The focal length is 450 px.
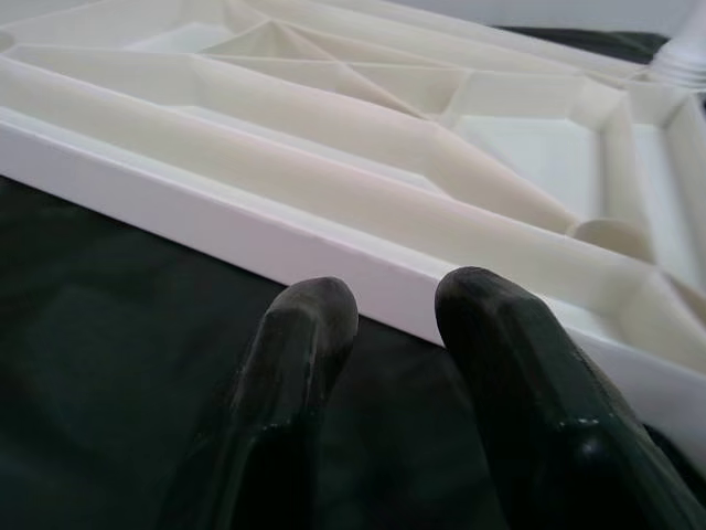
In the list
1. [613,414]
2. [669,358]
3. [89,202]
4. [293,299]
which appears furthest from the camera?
[89,202]

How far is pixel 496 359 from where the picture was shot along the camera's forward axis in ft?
0.223

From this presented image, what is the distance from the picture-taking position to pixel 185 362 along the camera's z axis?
5.78 inches

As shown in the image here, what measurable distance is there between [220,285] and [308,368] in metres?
0.111

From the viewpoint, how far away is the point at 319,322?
7.4 cm

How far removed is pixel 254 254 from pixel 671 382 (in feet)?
0.424

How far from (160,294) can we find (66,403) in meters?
0.044

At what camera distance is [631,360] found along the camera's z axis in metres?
0.121

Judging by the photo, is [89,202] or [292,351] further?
[89,202]

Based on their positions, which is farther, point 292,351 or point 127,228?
point 127,228

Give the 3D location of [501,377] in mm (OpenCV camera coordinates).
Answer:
(21, 17, 66)

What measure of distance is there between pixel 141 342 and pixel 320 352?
107mm

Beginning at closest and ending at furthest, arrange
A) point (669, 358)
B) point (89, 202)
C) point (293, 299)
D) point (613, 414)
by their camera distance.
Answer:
1. point (613, 414)
2. point (293, 299)
3. point (669, 358)
4. point (89, 202)

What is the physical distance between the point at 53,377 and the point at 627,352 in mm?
171

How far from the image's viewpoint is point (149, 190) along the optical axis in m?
0.155

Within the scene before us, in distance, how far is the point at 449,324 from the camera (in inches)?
3.53

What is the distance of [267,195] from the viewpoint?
181mm

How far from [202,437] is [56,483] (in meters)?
0.096

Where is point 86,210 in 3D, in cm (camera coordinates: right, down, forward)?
(-11.2, -2.2, 18.6)

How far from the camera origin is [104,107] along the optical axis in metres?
0.178

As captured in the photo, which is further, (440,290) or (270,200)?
(270,200)

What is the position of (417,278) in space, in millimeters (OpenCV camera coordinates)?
(18, 5, 134)

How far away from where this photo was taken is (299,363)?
0.063 metres
